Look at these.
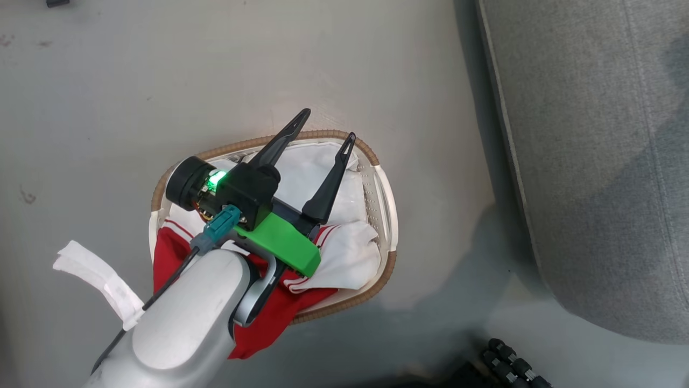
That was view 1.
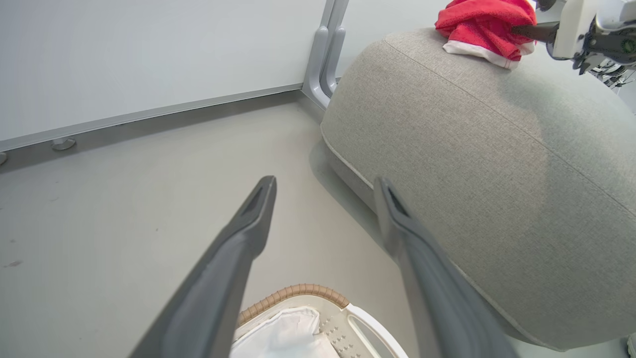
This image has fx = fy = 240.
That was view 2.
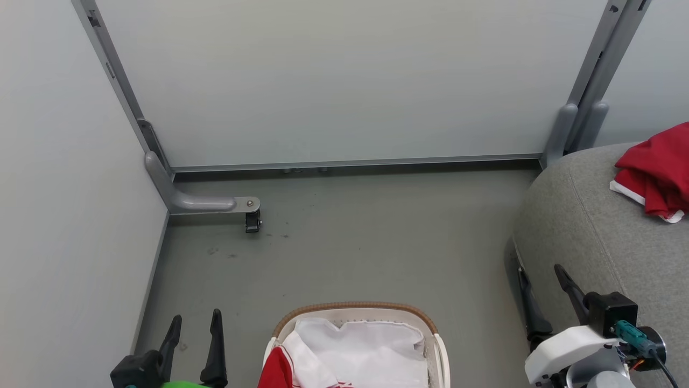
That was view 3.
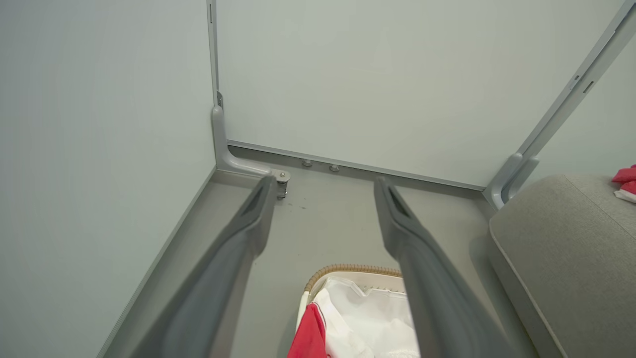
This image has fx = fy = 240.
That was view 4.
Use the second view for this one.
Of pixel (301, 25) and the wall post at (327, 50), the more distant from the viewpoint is the wall post at (327, 50).
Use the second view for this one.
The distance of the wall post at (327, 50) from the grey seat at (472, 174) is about 20.8 inches.
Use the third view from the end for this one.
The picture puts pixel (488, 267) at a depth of 13.4 inches.
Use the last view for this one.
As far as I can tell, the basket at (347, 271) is 17.1 inches from the camera.
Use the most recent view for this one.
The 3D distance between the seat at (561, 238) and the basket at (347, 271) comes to 17.1 inches.
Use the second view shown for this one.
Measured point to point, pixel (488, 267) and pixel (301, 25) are 23.7 inches apart.
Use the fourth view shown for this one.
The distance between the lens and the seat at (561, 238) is 17.9 inches.
